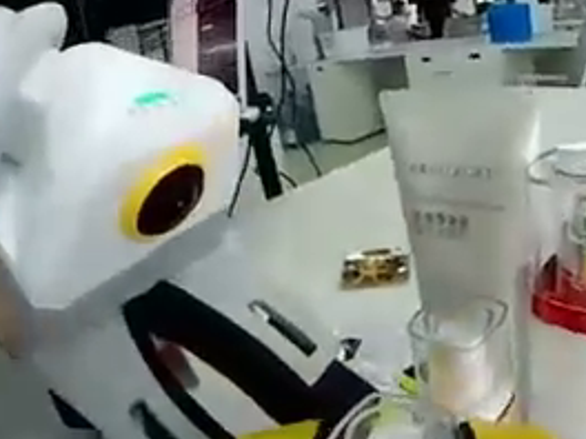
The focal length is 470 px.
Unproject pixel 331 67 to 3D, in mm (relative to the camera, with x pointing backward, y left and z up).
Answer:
(-3718, -288, 1251)

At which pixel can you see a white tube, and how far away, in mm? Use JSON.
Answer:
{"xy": [458, 207], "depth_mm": 148}

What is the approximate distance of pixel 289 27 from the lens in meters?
4.034

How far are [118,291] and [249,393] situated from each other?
0.061 m

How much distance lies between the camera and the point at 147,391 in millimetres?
123

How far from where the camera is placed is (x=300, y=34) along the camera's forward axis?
4.032 m

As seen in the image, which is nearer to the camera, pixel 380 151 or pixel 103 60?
pixel 103 60

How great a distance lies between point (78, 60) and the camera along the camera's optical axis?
0.339 ft

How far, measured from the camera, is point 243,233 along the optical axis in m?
0.602

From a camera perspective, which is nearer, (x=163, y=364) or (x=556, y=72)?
(x=163, y=364)

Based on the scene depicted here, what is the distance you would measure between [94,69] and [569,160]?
0.435 ft

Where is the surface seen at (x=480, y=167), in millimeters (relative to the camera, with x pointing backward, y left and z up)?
(-137, -58, 17)

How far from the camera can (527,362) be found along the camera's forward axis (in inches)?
5.38

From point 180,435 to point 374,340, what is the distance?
0.761ft

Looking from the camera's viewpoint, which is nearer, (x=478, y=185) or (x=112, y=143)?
(x=112, y=143)

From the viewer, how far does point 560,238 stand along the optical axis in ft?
0.399

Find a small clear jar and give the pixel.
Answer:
[458,351]

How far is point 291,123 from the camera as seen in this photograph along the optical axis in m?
4.203

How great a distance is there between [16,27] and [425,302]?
0.545 feet
